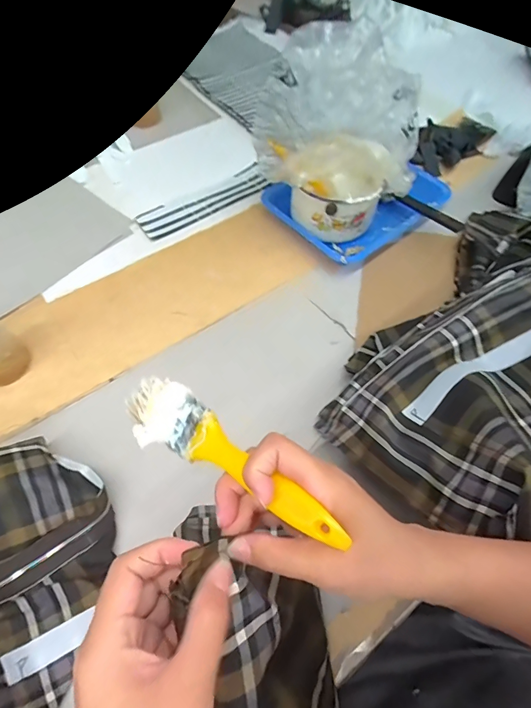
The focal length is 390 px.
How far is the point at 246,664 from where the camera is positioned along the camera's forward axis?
21.5 cm

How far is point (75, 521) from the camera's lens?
0.38 m

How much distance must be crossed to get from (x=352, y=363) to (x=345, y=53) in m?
0.40

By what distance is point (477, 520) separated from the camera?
304 mm

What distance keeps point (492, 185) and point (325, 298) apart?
334 mm

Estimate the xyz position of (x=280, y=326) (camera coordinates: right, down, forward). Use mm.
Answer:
(21, -39, 546)

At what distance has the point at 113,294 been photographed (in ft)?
1.81

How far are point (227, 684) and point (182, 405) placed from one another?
15.7 centimetres

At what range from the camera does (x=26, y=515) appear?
373 millimetres

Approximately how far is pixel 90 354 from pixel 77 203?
29.4 cm

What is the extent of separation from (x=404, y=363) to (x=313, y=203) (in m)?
0.28

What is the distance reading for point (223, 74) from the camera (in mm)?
796

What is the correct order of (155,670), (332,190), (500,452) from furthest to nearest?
(332,190)
(500,452)
(155,670)

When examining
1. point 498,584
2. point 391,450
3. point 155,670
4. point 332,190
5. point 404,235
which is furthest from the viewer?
point 404,235

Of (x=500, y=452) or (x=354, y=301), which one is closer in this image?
(x=500, y=452)

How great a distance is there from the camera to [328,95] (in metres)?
0.49

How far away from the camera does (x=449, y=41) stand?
0.78 meters

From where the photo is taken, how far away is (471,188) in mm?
641

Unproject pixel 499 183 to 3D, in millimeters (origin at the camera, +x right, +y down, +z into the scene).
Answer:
(363, -264, 602)

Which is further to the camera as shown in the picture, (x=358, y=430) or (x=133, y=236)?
(x=133, y=236)

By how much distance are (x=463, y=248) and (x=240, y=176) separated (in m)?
0.38

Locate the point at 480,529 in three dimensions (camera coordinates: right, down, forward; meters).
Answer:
(0.169, 0.138, 0.305)

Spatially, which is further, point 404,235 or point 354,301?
point 404,235
